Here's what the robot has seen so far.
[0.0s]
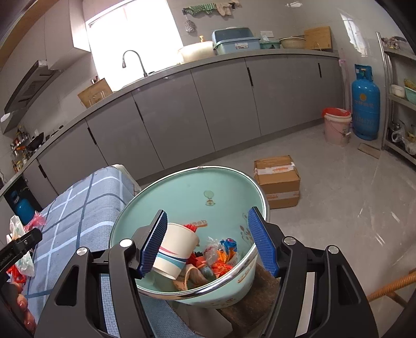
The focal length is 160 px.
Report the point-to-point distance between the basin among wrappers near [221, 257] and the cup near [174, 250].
approximately 8.6 centimeters
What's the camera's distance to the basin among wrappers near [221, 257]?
approximately 25.6 centimeters
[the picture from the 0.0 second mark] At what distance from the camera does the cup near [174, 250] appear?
approximately 23.4 centimeters
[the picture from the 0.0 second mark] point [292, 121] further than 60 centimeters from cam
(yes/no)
yes
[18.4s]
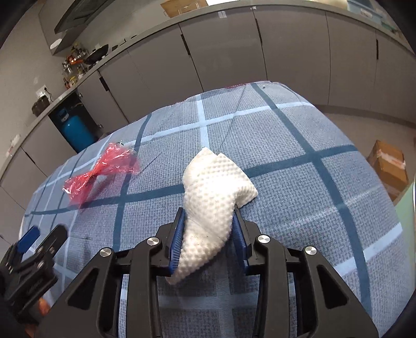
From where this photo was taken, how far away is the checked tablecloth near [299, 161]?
approximately 13.6 centimeters
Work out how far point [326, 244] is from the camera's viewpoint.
approximately 8.3 centimeters
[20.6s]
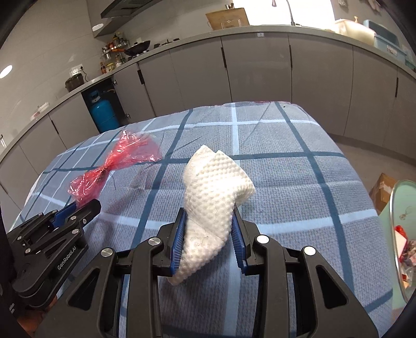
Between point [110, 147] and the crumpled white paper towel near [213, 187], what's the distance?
approximately 34.4 centimeters
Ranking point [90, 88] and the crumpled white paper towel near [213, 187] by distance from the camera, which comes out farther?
point [90, 88]
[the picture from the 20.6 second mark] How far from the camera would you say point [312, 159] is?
approximately 18.6 centimeters
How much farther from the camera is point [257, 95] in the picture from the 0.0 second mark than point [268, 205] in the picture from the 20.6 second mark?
93.7 centimeters
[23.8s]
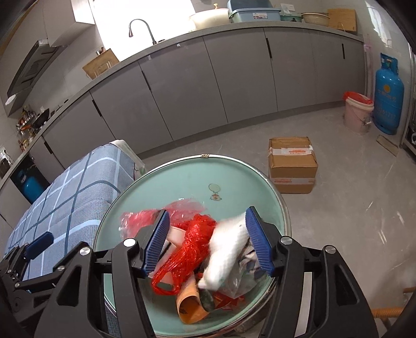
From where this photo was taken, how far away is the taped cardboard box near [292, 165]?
approximately 56.9 centimeters
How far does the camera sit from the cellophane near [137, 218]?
approximately 18.4 centimeters
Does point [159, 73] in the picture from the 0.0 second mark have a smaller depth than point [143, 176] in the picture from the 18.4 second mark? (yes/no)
no
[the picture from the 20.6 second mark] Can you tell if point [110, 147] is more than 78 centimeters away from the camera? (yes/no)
no
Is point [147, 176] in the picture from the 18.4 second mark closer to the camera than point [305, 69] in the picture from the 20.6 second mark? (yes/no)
yes
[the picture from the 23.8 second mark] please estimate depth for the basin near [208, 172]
approximately 22.7 centimeters
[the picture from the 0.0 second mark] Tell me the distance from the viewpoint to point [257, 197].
approximately 19.5 centimeters
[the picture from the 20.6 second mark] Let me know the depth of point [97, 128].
approximately 144.4 centimeters
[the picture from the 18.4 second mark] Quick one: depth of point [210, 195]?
approximately 10.6 centimeters
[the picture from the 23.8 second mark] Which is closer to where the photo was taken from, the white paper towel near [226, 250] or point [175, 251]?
the white paper towel near [226, 250]
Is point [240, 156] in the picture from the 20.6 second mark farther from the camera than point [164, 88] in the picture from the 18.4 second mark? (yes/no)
no
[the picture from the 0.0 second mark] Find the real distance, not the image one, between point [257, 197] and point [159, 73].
approximately 103.9 centimeters
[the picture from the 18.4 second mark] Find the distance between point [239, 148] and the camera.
approximately 17.0 centimeters
